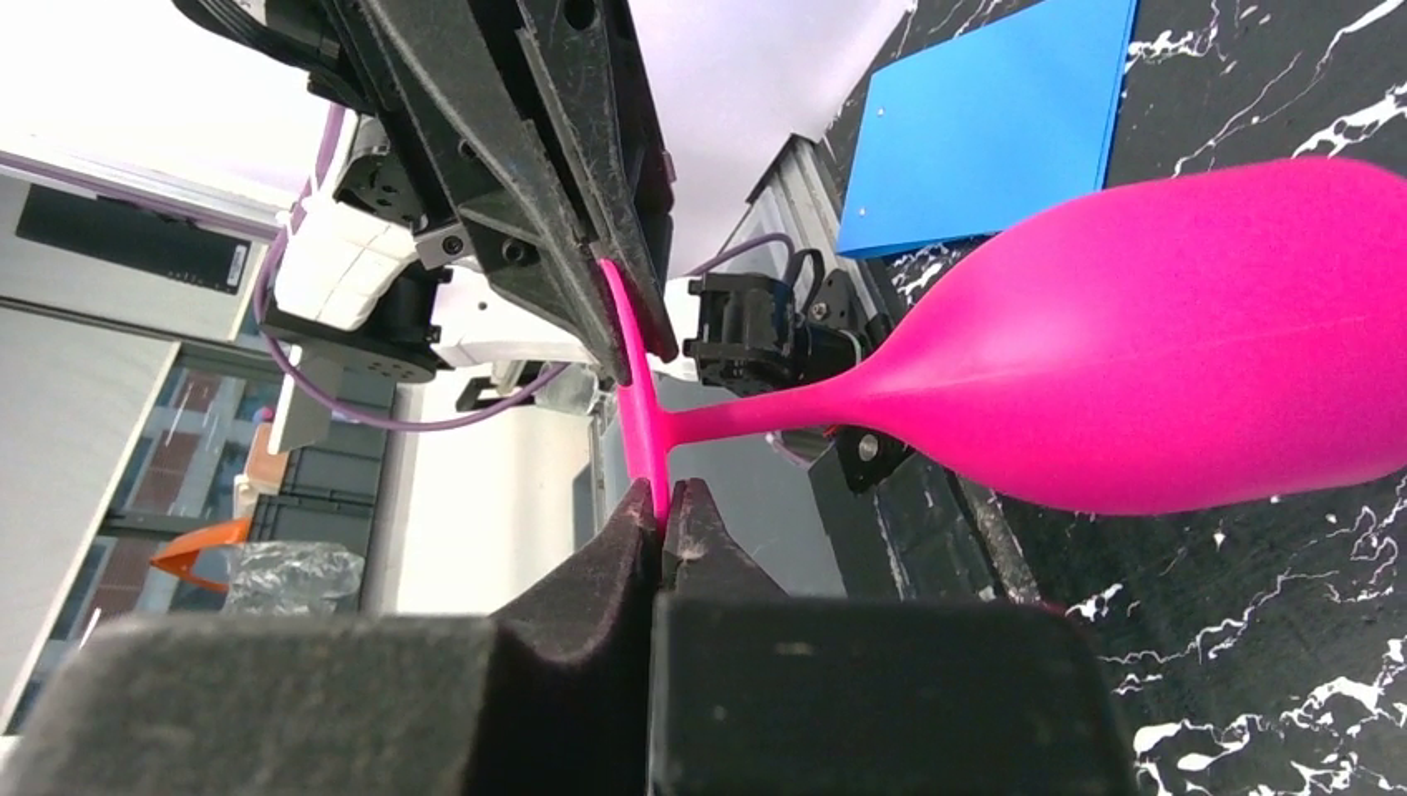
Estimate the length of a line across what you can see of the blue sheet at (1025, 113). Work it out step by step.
Physical span ≈ 22.2 cm
Edge pixels: (848, 187), (1123, 73)
Span in pixels = √((1123 − 848)² + (187 − 73)²) = 298 px
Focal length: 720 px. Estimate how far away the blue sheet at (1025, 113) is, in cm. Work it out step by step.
Distance = focal length × physical span ÷ span in pixels = 720 × 22.2 ÷ 298 = 53.6 cm
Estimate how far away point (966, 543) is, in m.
0.46
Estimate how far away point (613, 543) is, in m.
0.10
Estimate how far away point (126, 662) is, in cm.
3.2
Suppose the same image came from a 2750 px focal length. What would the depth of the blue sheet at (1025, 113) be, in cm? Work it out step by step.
Distance = focal length × physical span ÷ span in pixels = 2750 × 22.2 ÷ 298 = 204.9 cm
